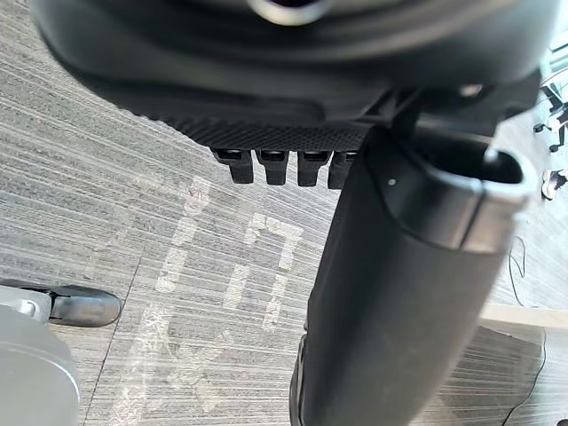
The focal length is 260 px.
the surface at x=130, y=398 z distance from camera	531 mm.
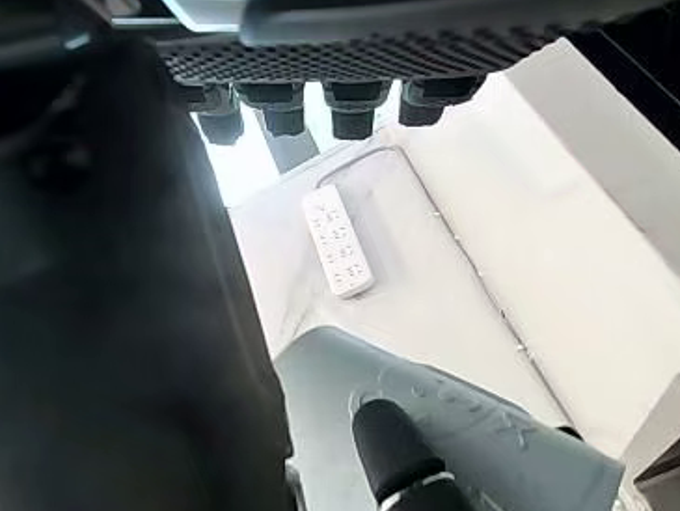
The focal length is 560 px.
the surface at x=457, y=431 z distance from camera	162 mm.
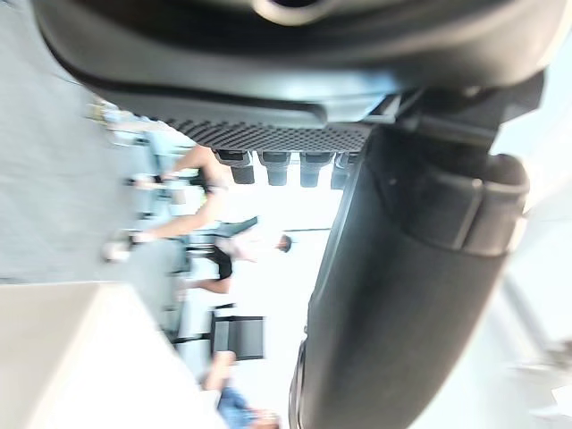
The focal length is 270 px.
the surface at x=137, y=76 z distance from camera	44 mm.
